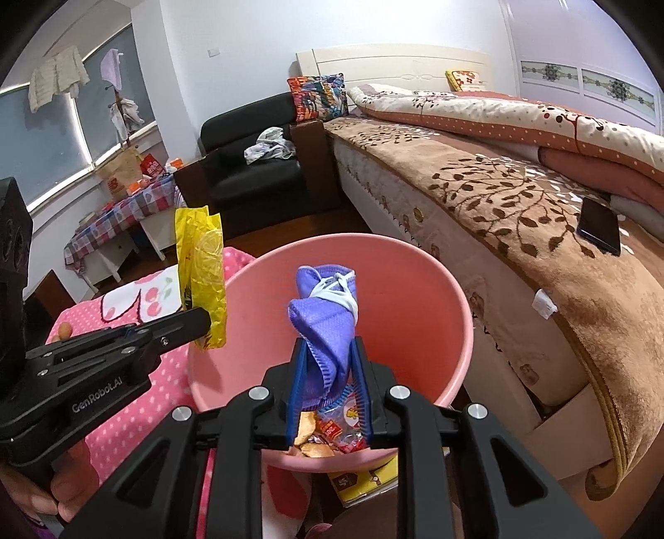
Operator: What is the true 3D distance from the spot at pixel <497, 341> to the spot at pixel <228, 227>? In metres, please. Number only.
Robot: 1.478
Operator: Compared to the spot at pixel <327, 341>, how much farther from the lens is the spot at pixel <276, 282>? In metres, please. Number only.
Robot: 0.158
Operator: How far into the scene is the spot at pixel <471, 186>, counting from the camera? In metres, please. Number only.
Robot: 0.356
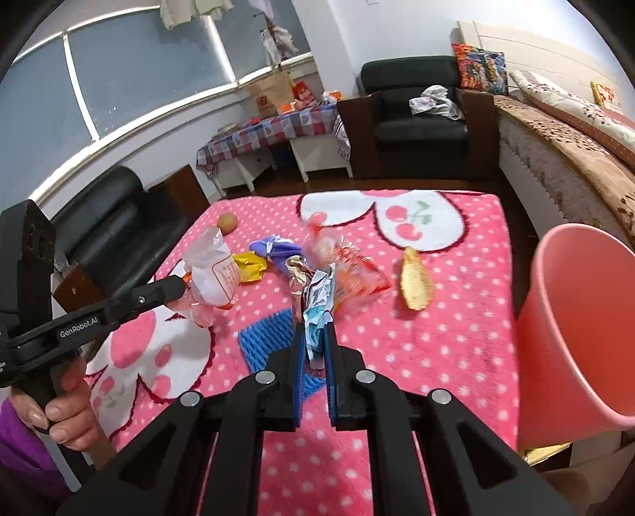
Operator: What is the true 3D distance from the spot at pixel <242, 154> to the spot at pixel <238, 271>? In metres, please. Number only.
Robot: 1.919
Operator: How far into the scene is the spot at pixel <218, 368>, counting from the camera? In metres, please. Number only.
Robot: 0.209
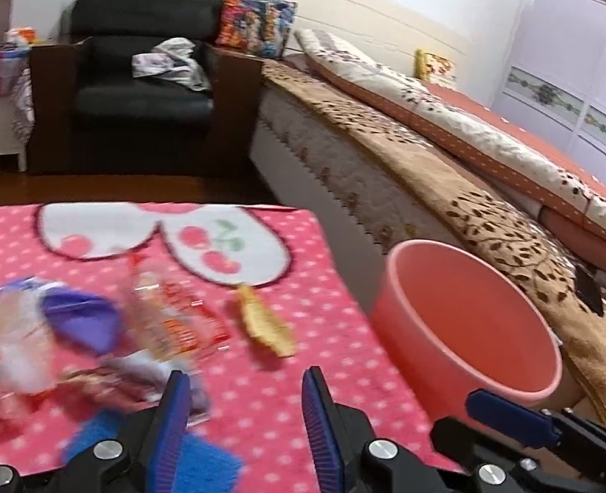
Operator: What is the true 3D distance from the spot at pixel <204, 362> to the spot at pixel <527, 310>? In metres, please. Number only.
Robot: 0.375
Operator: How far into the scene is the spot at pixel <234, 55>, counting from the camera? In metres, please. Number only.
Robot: 1.294
